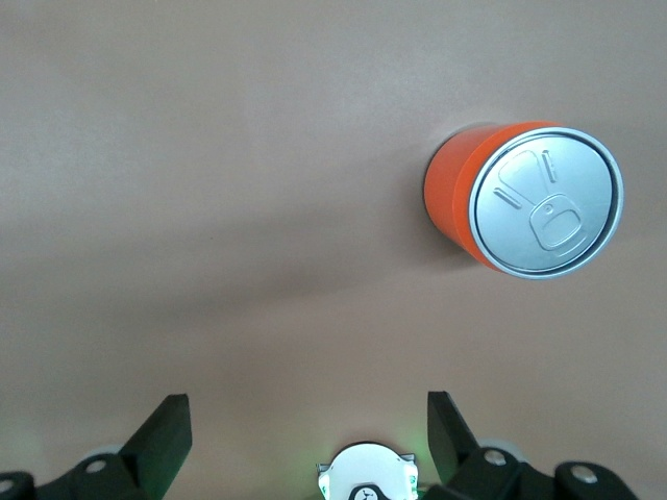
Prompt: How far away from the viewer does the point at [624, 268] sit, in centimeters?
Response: about 65.1 cm

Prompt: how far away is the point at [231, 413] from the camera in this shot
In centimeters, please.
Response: about 73.8 cm

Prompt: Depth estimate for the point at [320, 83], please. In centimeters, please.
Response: about 58.4 cm

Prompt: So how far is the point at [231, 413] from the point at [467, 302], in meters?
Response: about 0.467 m

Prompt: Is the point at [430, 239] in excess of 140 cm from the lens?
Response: nope

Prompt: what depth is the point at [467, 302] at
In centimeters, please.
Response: about 67.2 cm

